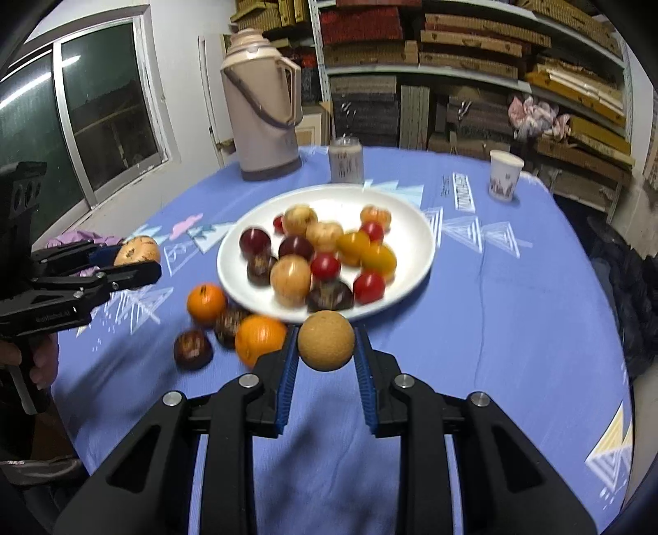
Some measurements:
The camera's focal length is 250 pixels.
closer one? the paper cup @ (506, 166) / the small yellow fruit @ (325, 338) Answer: small yellow fruit
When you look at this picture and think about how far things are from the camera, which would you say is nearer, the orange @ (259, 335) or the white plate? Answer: orange
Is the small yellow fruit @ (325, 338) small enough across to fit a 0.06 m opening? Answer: Yes
